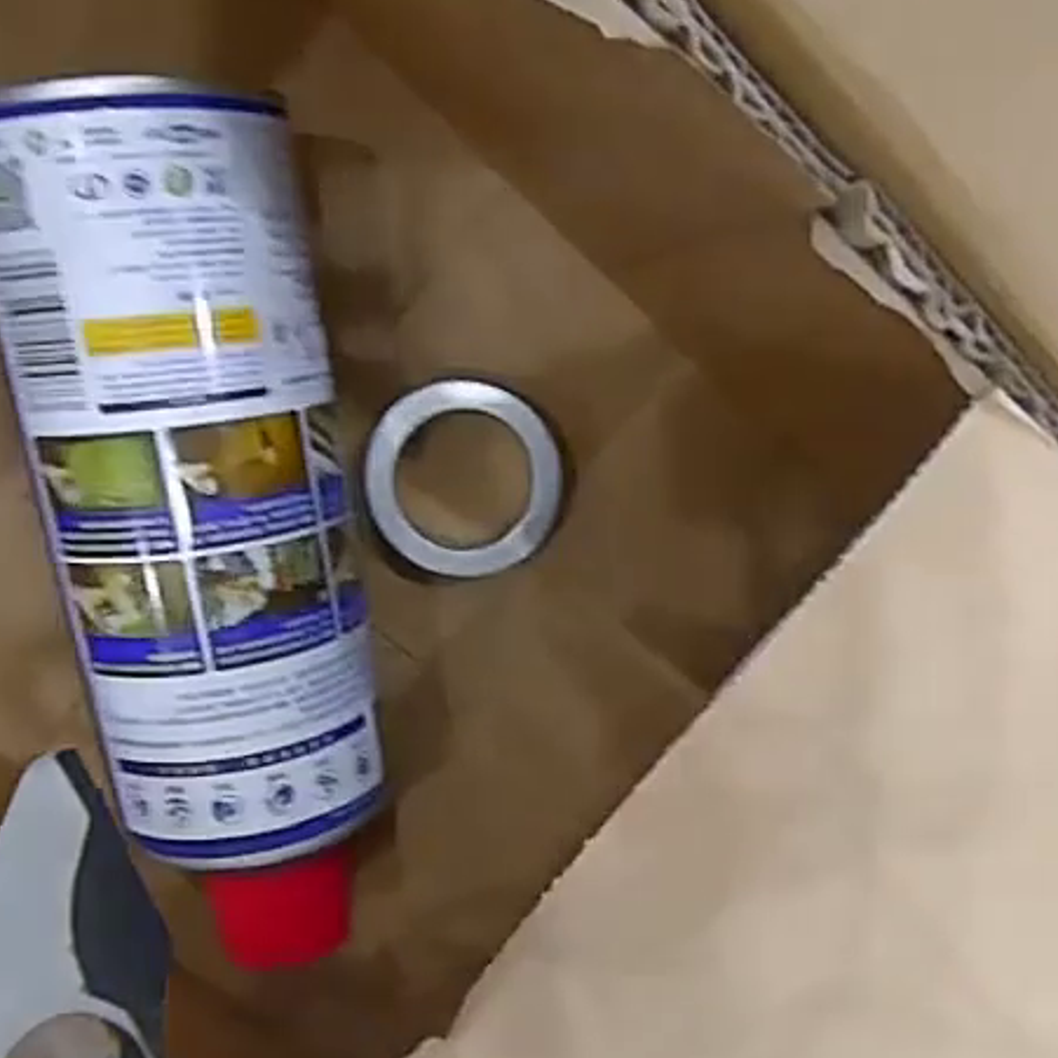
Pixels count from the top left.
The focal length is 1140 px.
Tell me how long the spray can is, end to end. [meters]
0.200
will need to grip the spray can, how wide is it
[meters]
0.062
